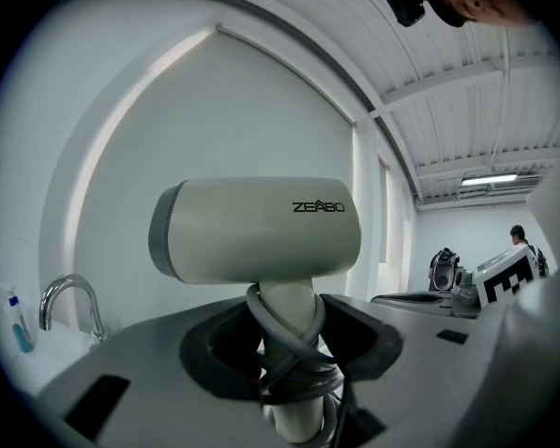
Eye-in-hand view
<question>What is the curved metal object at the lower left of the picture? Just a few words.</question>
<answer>A chrome tap</answer>
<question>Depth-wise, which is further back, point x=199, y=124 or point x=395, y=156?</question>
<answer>point x=395, y=156</answer>
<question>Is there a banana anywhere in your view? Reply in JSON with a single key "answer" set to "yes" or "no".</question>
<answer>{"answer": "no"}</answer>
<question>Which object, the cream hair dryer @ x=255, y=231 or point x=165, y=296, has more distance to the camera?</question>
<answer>point x=165, y=296</answer>
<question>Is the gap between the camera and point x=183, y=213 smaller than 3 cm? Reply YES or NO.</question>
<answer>NO</answer>
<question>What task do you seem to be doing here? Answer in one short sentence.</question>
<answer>I seem to be handling a hair dryer with its cord wrapped around the handle.</answer>
